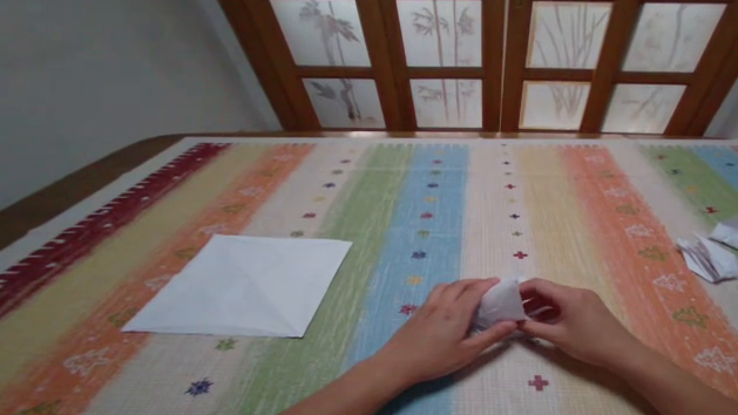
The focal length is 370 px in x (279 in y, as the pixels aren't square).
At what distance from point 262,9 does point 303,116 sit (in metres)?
0.639

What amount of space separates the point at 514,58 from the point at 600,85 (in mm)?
519

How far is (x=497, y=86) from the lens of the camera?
7.057 feet

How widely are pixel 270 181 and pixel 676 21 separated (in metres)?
2.115

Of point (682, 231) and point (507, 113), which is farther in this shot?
point (507, 113)

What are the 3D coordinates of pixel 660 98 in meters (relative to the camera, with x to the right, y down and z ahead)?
(1.640, -0.866, 1.887)

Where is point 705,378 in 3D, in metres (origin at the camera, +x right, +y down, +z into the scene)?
(0.337, 0.228, 0.263)

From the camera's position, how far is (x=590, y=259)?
1.475 feet

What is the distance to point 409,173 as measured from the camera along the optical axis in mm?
768

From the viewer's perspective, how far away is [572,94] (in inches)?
80.65

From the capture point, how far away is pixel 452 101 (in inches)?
90.64

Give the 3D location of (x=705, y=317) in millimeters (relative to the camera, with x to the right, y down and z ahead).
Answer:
(394, 167, 323)

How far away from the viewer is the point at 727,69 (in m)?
1.611

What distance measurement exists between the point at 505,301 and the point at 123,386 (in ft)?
1.346

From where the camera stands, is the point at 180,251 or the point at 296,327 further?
the point at 180,251

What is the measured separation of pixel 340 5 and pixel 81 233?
6.350ft

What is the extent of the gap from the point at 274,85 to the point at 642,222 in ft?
7.650

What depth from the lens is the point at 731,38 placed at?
4.982ft

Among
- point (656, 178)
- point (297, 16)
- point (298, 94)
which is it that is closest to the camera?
point (656, 178)

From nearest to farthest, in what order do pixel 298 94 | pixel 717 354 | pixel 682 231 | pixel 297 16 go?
1. pixel 717 354
2. pixel 682 231
3. pixel 297 16
4. pixel 298 94

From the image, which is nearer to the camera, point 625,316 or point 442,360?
point 442,360

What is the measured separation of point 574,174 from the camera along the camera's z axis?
67.5 centimetres

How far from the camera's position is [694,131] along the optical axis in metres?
1.887
